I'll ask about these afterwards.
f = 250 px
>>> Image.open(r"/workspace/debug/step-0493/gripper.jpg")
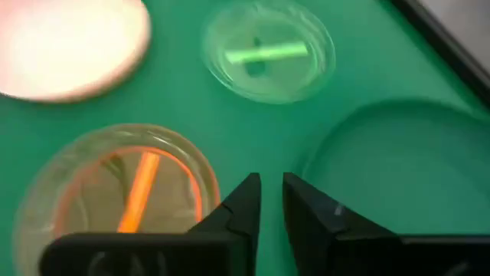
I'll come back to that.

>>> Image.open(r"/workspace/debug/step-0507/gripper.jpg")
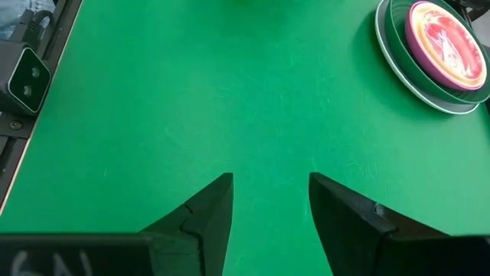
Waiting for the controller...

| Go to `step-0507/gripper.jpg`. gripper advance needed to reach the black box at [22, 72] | 3.8 inches |
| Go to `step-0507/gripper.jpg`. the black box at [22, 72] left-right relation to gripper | left |
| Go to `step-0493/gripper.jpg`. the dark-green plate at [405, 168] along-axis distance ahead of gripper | 5.1 inches |
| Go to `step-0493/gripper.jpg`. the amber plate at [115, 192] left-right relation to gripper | left |
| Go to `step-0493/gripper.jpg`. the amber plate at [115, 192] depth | 8.7 inches |
